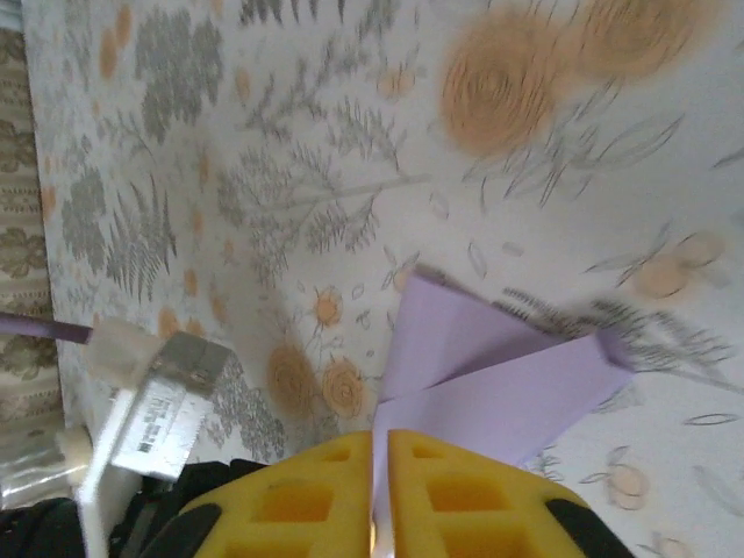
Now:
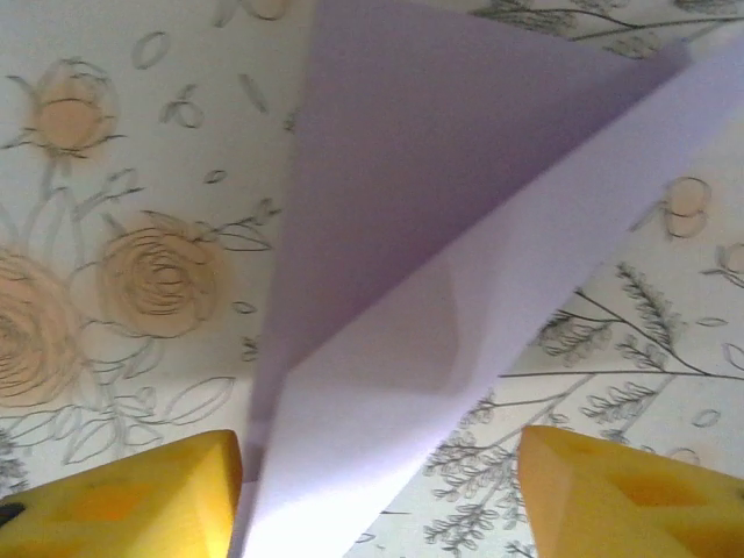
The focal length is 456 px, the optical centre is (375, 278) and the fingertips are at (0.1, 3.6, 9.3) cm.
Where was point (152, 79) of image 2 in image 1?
[356, 304]
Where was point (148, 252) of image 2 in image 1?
[340, 375]
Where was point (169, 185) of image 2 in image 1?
[353, 349]
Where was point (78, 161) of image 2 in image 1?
[326, 326]
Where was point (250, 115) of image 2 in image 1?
[387, 331]
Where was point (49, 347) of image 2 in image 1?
[302, 397]
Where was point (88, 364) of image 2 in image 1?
[312, 413]
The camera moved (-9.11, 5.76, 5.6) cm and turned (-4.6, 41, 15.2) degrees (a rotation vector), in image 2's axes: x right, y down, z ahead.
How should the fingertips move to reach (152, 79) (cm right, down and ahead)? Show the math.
Match in image 1: (356, 304)
Lens distortion: small
With the camera's turn undone = (356, 304) rotated by (4.6, -41, -15.2) degrees = (-44, 330)
Parallax in y = 330 − 79 = 251 px
Pixels from centre = 330 − 278 = 52 px
Depth = (focal length × move down − pixels from centre × move ahead) ÷ parallax = (456 × 5.76 − 52 × 5.6) ÷ 251 = (2626.56 − 291.2) ÷ 251 = 2335.36 ÷ 251 = 9.3 cm
Right of the camera = (x − centre x) × depth ÷ focal length = (152 − 375) × 9.3 ÷ 456 = -4.5 cm
Down from the camera = (y − centre y) × depth ÷ focal length = (79 − 278) × 9.3 ÷ 456 = -4.1 cm
From the fingertips = (right, down, depth) − fingertips = (-4.5, -4.1, 9.3) − (0.1, 3.6, 9.3) = (-4.6, -7.7, 0.0) cm
Between the fingers? no
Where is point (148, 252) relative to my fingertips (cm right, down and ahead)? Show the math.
Match in image 1: (340, 375)
Lens distortion: small
With the camera's turn undone = (340, 375) rotated by (4.6, -41, -15.2) degrees = (-37, 428)
Parallax in x = -37 − 148 = -185 px
Pixels from centre = -37 − 375 = -412 px
Depth = (focal length × move right − pixels from centre × move ahead) ÷ parallax = (456 × (-9.11) − (-412) × 5.6) ÷ (-185) = (-4154.16 − (-2307.2)) ÷ (-185) = -1846.96 ÷ (-185) = 10.0 cm
Right of the camera = (x − centre x) × depth ÷ focal length = (148 − 375) × 10.0 ÷ 456 = -5.0 cm
Down from the camera = (y − centre y) × depth ÷ focal length = (252 − 278) × 10.0 ÷ 456 = -0.6 cm
From the fingertips = (right, down, depth) − fingertips = (-5.0, -0.6, 10.0) − (0.1, 3.6, 9.3) = (-5.1, -4.2, 0.7) cm
Between the fingers? no
